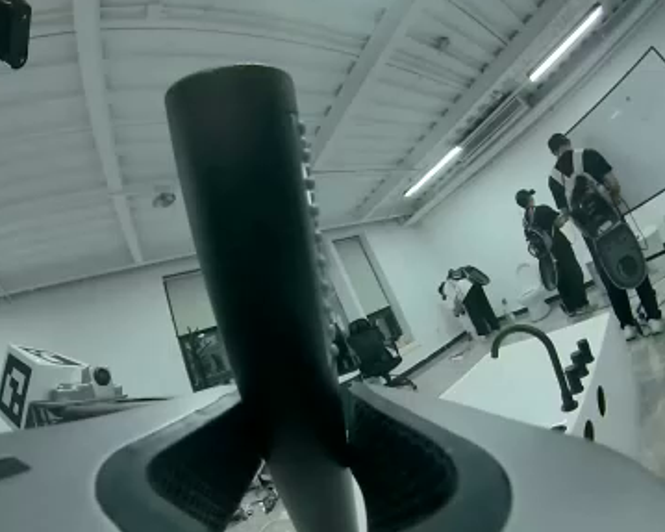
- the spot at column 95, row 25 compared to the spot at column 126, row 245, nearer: The spot at column 95, row 25
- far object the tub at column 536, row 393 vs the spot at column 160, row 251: The spot at column 160, row 251
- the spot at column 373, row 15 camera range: 1.50 m
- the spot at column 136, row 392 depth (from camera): 2.52 m
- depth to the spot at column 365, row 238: 4.75 m
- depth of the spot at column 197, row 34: 1.17 m
